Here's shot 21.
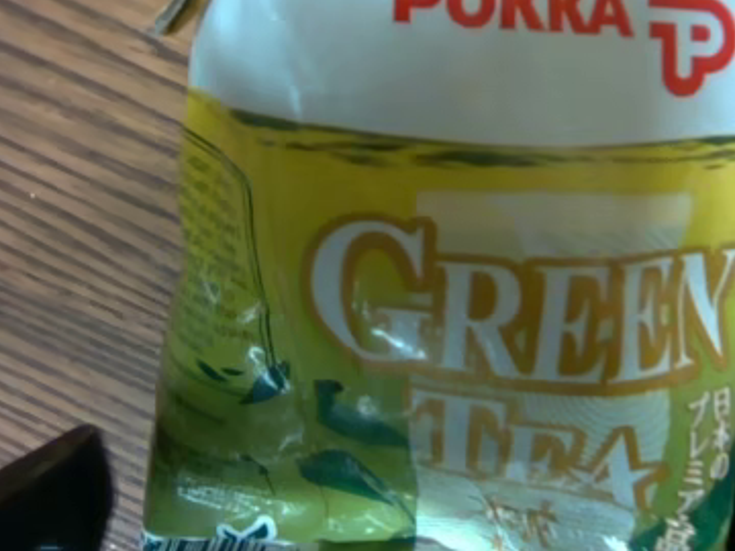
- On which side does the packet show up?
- right
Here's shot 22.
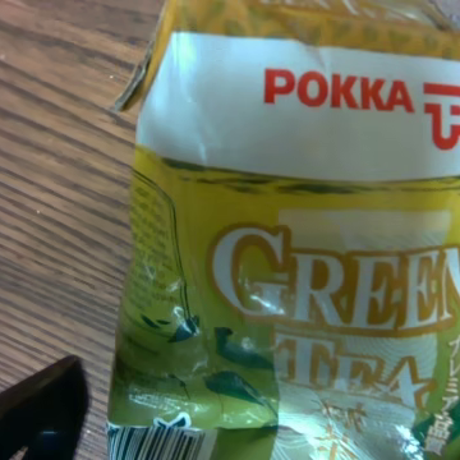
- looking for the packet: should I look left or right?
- right
